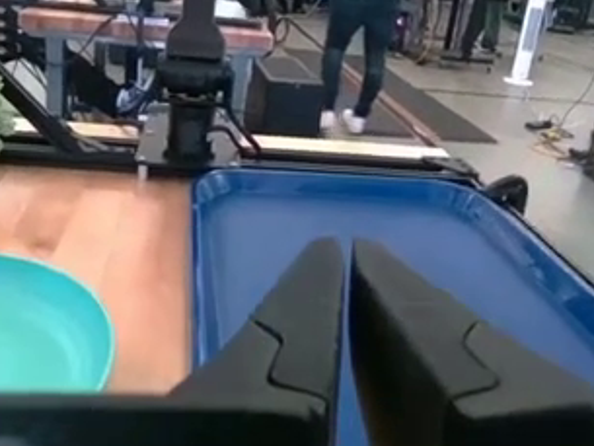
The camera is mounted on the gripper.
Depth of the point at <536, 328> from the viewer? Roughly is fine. 22 in
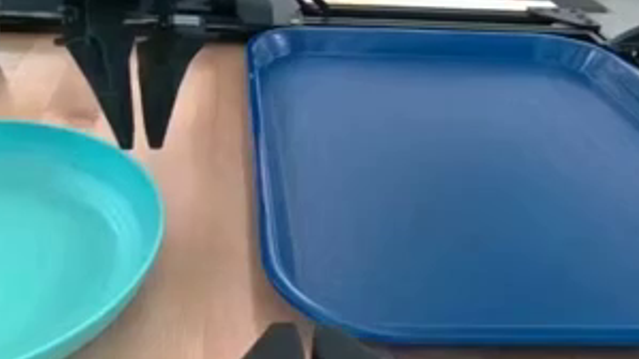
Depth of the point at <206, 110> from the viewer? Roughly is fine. 23 in
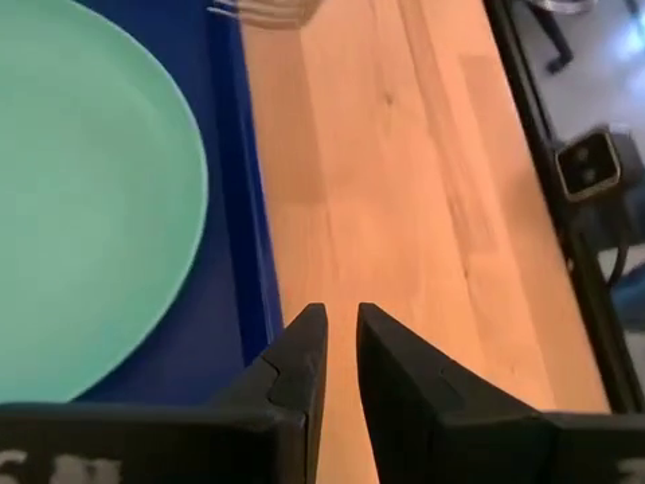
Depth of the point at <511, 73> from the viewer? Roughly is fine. 16 in
